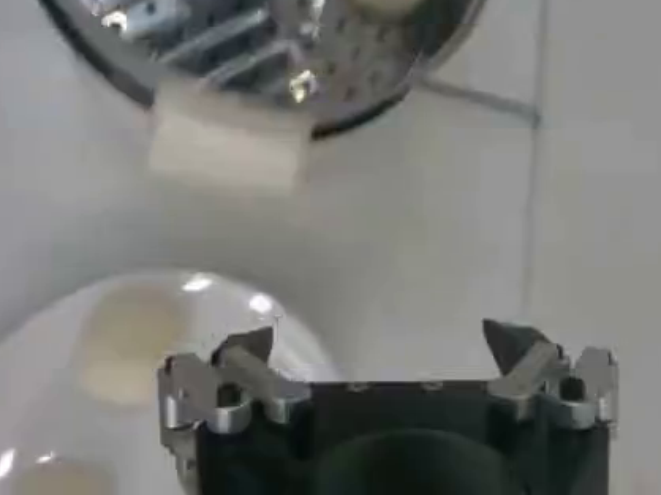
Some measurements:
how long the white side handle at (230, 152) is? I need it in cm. Roughly 8.3 cm.
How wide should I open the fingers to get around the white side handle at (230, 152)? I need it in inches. About 2.1 in.
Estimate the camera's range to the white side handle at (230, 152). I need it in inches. The camera is 11.0 in from the white side handle at (230, 152).
